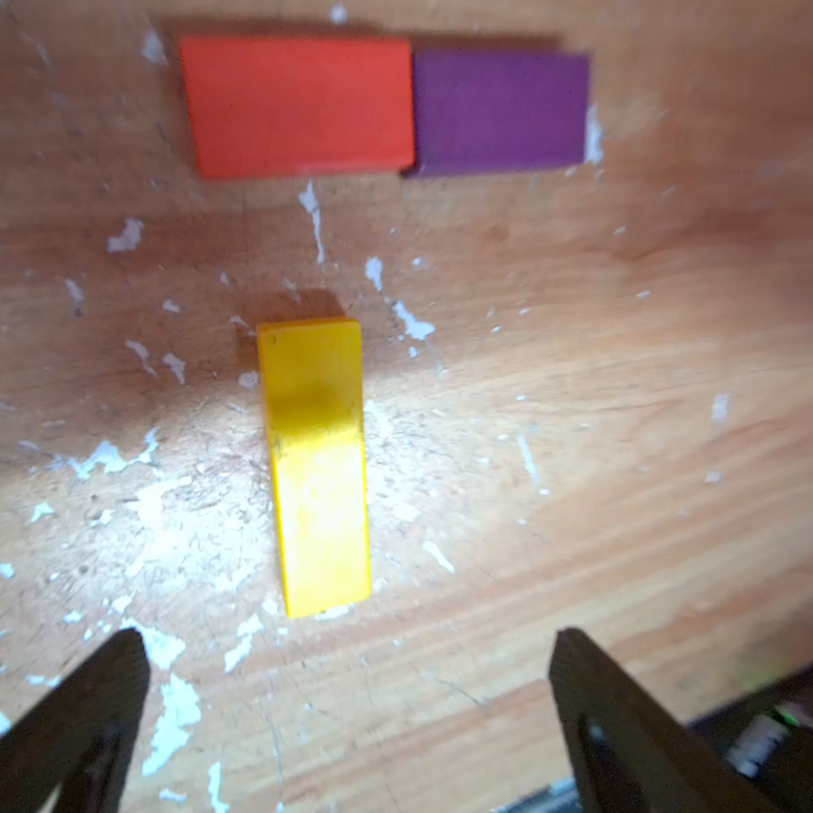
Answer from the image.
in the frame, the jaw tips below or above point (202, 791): Above.
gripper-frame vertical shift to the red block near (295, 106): Up: 3.8 inches.
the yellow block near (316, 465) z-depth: 5.6 inches.
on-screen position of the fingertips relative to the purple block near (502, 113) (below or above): Below.
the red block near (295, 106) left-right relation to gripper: Left.
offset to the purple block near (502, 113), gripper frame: Right: 1.8 inches, up: 3.8 inches, forward: 3.7 inches.
